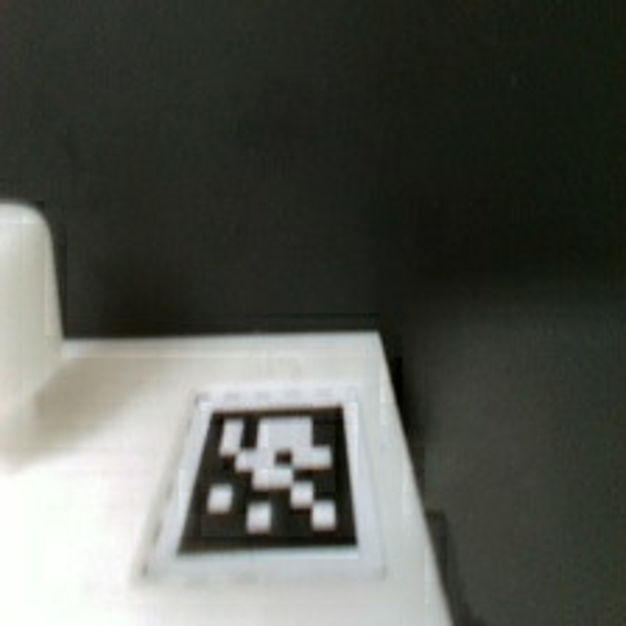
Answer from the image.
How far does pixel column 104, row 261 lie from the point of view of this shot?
The z-distance from the camera to pixel column 104, row 261 is 8.7 centimetres.
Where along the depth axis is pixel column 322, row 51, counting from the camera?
The estimated depth of pixel column 322, row 51 from the camera is 8.0 centimetres.
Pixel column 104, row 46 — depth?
From the lens, pixel column 104, row 46 is about 7.8 centimetres away.
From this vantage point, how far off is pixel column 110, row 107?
In camera coordinates, pixel column 110, row 107 has a depth of 8.1 centimetres.
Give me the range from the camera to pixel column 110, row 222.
Pixel column 110, row 222 lies at roughly 8.5 centimetres from the camera.
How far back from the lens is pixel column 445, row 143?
The camera sees pixel column 445, row 143 at a depth of 8.4 centimetres.
